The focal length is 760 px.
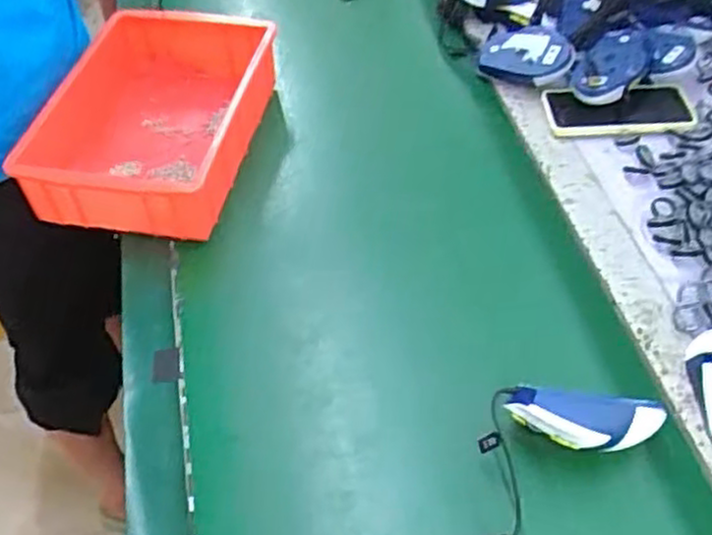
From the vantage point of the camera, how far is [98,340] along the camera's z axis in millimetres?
998

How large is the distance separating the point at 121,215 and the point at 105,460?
773 millimetres

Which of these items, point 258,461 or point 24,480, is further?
point 24,480

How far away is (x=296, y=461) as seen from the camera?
62.0 centimetres

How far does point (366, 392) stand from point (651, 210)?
1.134 feet

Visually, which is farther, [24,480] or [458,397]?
[24,480]

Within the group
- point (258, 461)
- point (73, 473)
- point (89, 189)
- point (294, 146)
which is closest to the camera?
point (258, 461)

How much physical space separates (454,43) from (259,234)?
0.360 metres

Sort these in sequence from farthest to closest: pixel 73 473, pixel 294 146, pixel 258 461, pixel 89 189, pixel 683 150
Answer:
pixel 73 473 → pixel 294 146 → pixel 683 150 → pixel 89 189 → pixel 258 461

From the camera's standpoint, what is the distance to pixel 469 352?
0.693 m

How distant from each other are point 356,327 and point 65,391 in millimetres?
525

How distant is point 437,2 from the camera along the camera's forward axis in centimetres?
103.3

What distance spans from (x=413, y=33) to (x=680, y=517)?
27.26 inches

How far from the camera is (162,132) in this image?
88.4cm

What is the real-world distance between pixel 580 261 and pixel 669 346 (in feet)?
0.410

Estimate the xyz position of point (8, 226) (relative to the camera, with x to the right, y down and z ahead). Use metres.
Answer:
(-0.396, -0.046, 0.864)

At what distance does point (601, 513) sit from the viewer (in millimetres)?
578

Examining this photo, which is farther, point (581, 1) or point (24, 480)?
point (24, 480)

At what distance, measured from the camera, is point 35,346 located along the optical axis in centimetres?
100.2

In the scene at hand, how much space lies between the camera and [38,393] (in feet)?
3.411

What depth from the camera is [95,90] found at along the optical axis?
2.887 ft

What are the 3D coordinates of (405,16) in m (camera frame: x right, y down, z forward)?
(0.069, -0.347, 1.048)

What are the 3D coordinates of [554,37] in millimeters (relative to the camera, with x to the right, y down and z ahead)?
(230, -266, 879)
